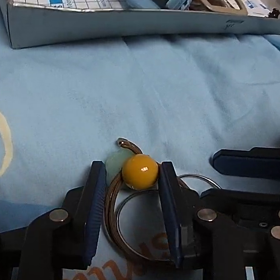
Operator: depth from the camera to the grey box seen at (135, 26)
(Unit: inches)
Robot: 6.3
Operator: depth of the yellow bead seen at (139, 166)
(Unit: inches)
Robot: 4.1
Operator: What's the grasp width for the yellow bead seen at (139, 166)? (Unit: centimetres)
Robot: 1.6
